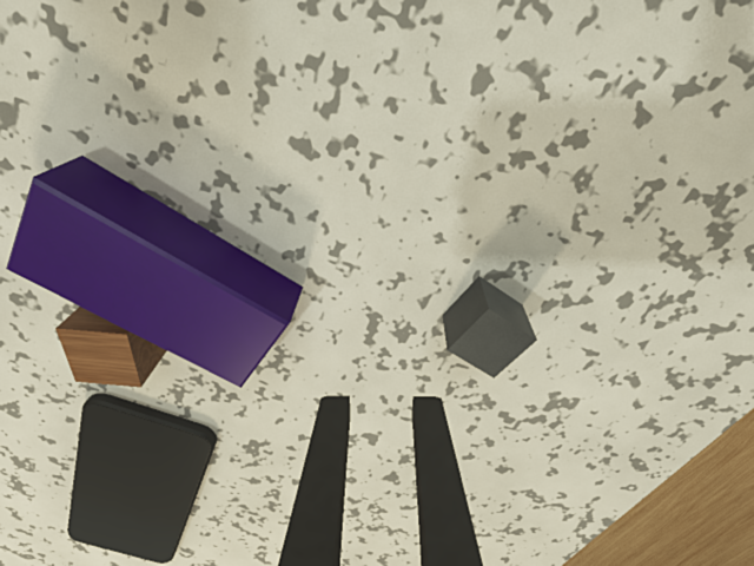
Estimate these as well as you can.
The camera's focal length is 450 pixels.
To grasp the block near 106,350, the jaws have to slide left.
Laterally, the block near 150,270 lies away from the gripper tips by 92 mm to the left.
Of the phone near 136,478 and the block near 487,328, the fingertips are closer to the block.
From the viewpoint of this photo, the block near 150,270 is 177 mm away.
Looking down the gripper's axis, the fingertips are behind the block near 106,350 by 76 mm.
